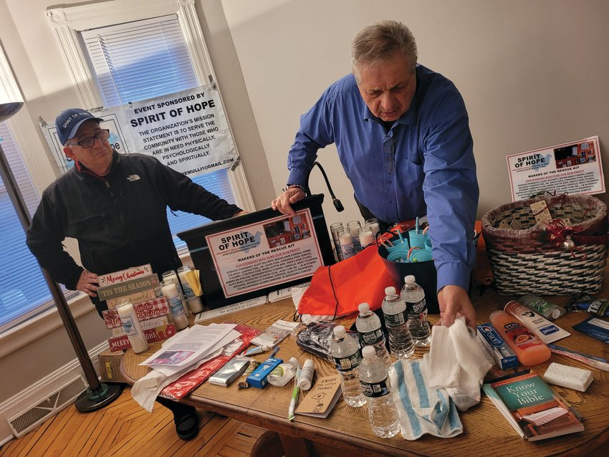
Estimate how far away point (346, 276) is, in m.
1.46
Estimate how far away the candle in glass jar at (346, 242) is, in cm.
160.4
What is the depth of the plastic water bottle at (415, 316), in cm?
115.3
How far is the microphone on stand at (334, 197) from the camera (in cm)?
173.8
